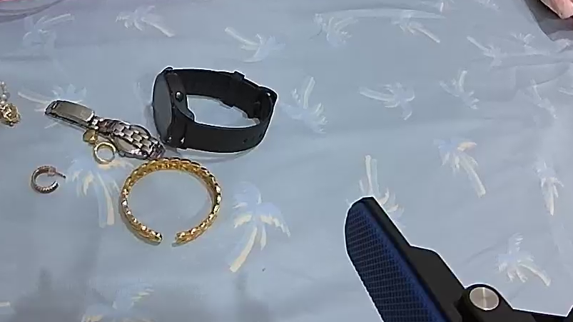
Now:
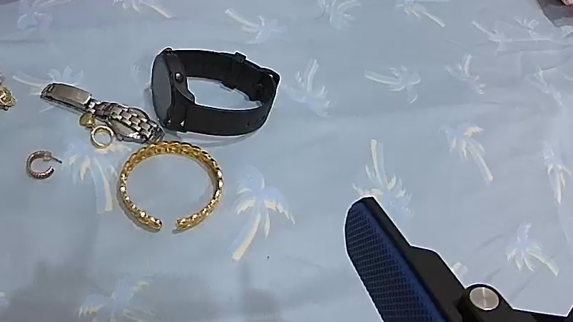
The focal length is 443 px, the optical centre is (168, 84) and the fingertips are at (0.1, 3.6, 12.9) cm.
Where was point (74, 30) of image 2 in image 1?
[78, 47]
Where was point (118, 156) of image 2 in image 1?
[120, 171]
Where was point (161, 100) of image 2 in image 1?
[162, 117]
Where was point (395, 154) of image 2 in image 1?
[389, 169]
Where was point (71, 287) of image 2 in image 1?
[73, 296]
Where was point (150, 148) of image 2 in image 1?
[151, 164]
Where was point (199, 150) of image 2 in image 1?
[198, 166]
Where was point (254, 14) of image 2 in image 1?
[253, 32]
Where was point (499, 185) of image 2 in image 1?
[492, 198]
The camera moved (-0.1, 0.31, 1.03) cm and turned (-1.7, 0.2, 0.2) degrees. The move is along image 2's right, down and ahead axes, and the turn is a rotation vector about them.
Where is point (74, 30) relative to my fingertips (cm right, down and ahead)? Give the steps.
Same point in image 1: (78, 47)
Lens distortion: small
Without the rotation = (78, 47) rotated by (1.7, -0.2, -0.2) degrees = (76, 34)
Shift in y = 34 - 30 = 4 px, too small to triangulate
Depth by eye ≈ 34.9 cm
Right of the camera ≈ -7.6 cm
Down from the camera ≈ -4.3 cm
From the fingertips = (right, down, depth) - fingertips = (-7.6, -4.3, 34.9) - (0.1, 3.6, 12.9) = (-7.7, -7.9, 22.0) cm
Would the fingertips close on that exact spot? no
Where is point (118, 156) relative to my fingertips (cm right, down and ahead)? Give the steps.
Same point in image 1: (120, 171)
Lens distortion: small
Without the rotation = (120, 171) rotated by (1.7, -0.2, -0.2) degrees = (119, 158)
Shift in y = 158 - 156 = 2 px, too small to triangulate
Depth by eye ≈ 26.8 cm
Right of the camera = (x - centre x) * depth / focal length = (118 - 168) * 26.8 / 443 = -3.0 cm
Down from the camera = (y - centre y) * depth / focal length = (156 - 84) * 26.8 / 443 = 4.4 cm
From the fingertips = (right, down, depth) - fingertips = (-3.0, 4.4, 26.8) - (0.1, 3.6, 12.9) = (-3.1, 0.8, 13.9) cm
Would the fingertips close on that exact spot? no
